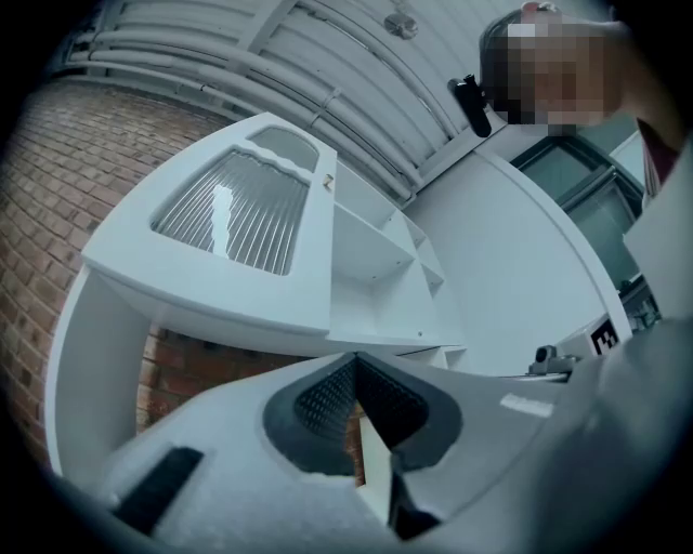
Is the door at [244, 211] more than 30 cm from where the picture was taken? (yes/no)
no
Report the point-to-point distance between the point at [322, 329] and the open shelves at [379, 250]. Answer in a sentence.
The 3D distance between the point at [322, 329] and the open shelves at [379, 250] comes to 42.1 cm.
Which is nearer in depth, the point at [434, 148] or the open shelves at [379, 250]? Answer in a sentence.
Measured from the camera, the closer of the point at [434, 148] and the open shelves at [379, 250] is the open shelves at [379, 250].
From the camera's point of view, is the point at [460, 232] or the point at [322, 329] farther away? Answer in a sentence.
Out of the point at [322, 329] and the point at [460, 232], the one further from the camera is the point at [460, 232].
